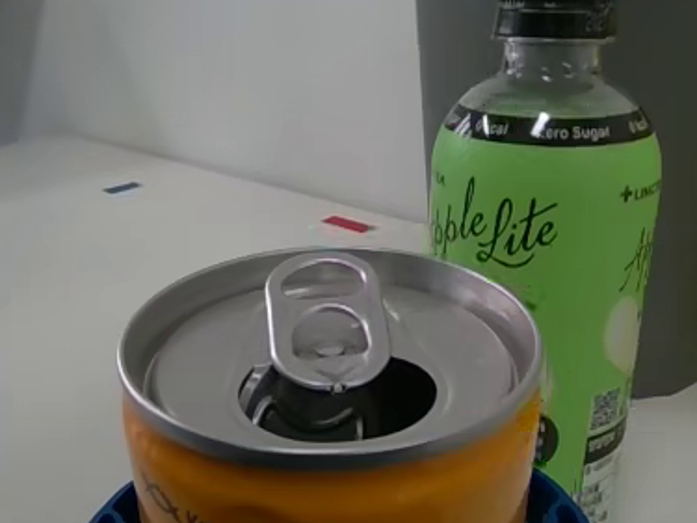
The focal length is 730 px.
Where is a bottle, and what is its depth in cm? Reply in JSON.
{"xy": [547, 179], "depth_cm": 17.9}
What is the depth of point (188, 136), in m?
0.800
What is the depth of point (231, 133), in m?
0.753
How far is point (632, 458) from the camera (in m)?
0.318
